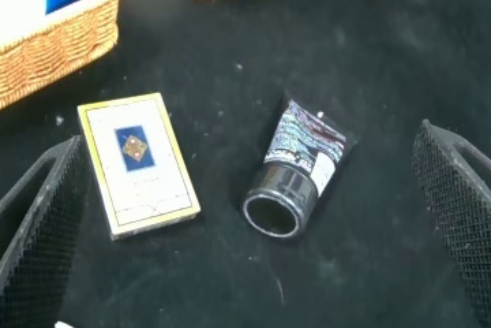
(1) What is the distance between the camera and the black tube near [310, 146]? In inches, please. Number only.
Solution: 13.1
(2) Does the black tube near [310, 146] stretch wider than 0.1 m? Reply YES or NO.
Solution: NO.
